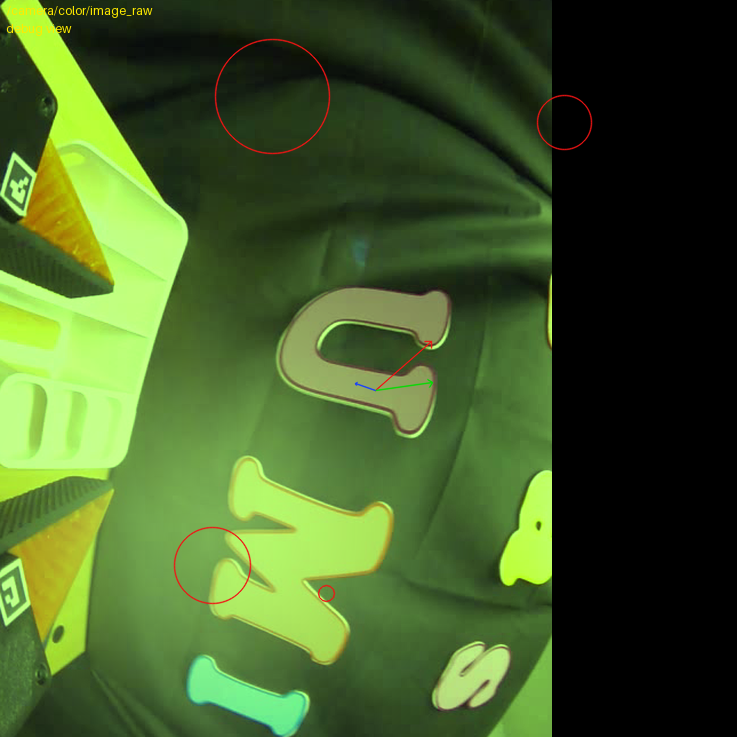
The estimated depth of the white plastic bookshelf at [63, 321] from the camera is 0.462 m.
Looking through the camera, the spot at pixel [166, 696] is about 0.522 m away.
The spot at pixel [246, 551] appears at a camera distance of 0.539 m.
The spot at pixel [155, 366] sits 0.655 m from the camera.
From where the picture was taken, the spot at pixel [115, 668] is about 0.548 m away.
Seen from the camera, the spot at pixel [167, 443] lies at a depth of 0.619 m.
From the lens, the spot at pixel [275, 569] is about 0.520 m away.
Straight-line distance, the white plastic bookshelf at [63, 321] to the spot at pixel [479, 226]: 0.822 m.
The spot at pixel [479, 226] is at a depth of 0.551 m.
